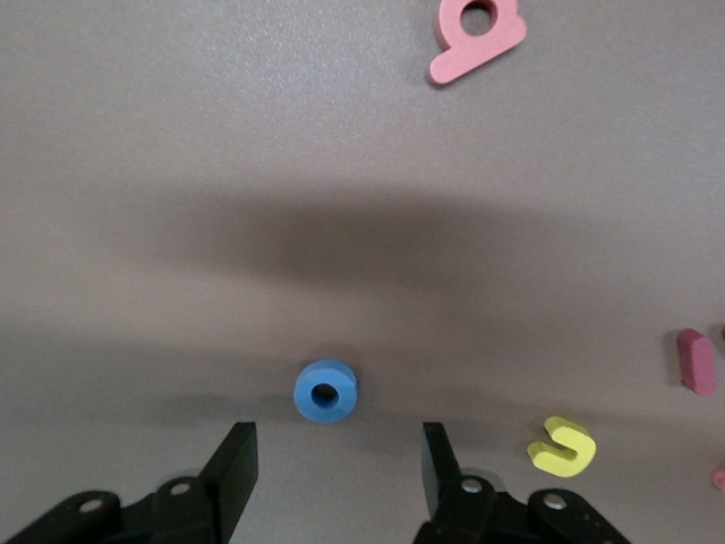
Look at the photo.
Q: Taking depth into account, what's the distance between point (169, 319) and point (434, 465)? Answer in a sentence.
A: The distance is about 11.1 cm.
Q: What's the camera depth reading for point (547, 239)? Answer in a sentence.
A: It's roughly 16.5 cm from the lens.
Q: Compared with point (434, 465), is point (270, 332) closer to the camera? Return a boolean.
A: false
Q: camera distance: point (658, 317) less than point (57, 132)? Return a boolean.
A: false
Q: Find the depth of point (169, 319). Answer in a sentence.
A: The depth is 16.8 cm.
